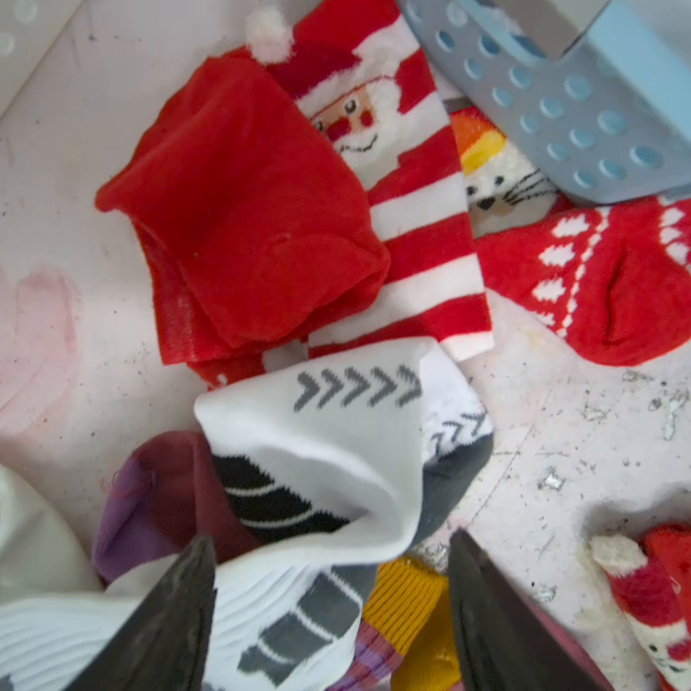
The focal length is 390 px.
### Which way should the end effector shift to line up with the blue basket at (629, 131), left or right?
right

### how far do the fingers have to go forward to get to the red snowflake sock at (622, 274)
9.6 centimeters

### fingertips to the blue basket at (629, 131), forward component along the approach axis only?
6.6 centimeters

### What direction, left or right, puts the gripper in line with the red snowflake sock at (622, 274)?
right

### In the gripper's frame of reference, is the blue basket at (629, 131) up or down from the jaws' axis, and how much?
8.7 centimeters up

